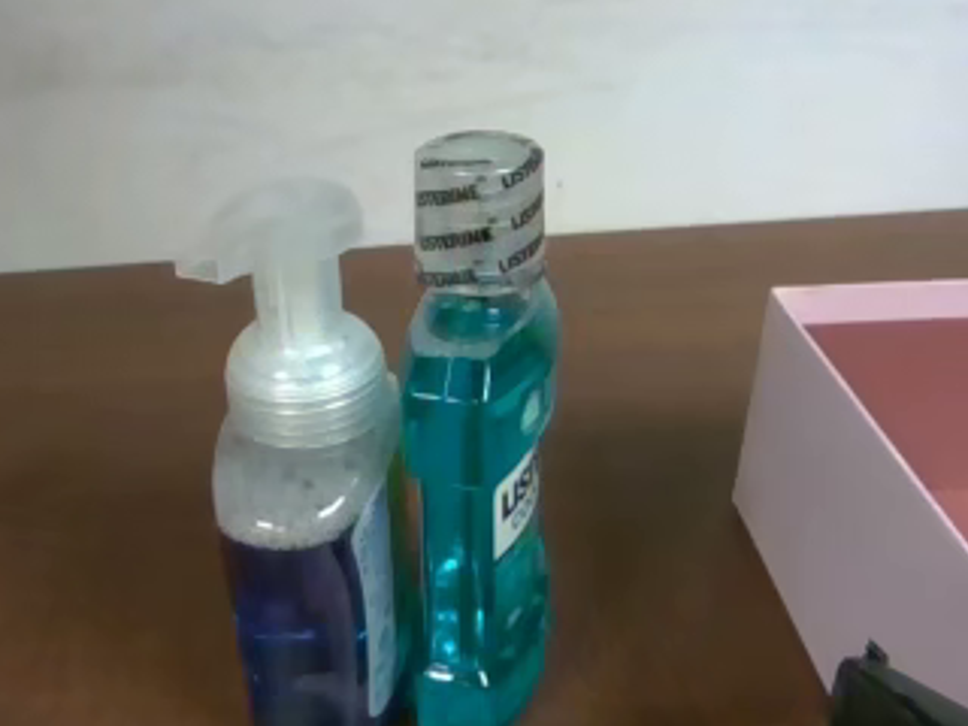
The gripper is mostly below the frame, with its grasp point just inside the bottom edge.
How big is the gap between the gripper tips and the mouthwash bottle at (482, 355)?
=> I'd put it at 6.1 inches.
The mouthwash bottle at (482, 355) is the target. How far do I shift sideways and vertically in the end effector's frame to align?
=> Shift 1.3 inches to the right and 1.2 inches down.
